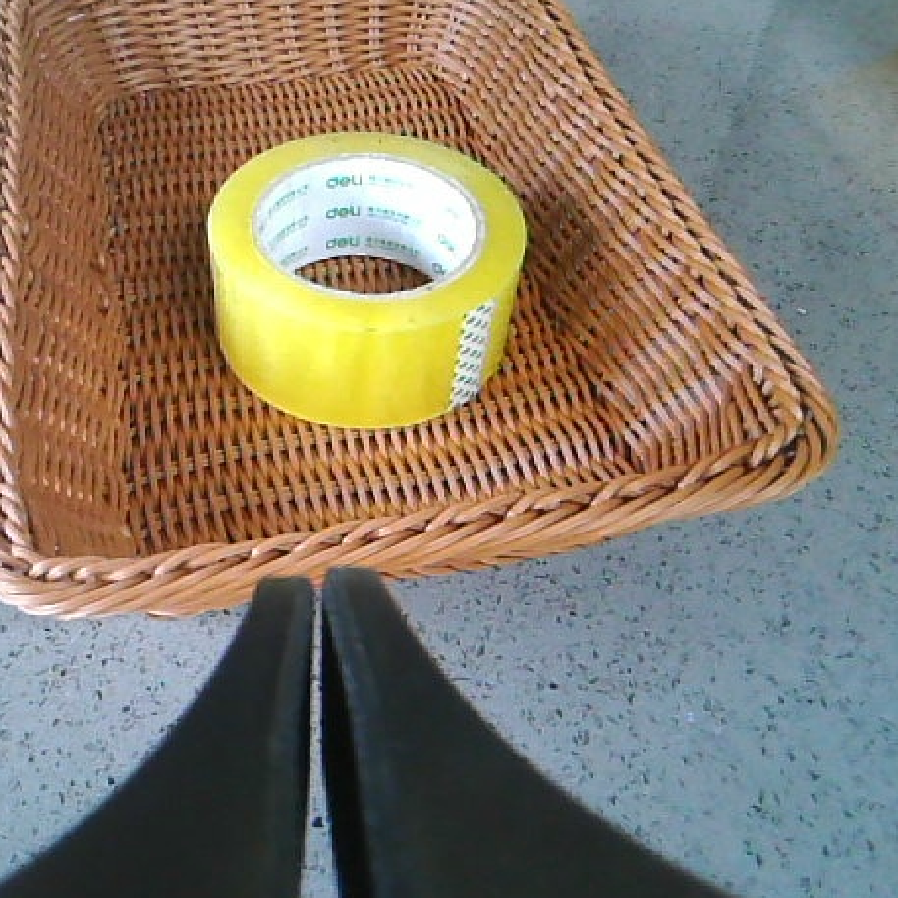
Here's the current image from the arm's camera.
Would a ruler show the tape at [331, 354] as wider than 5 cm? (Y/N)
=> Y.
What is the depth value of the tape at [331, 354]? (in centimetres)
=> 30.6 cm.
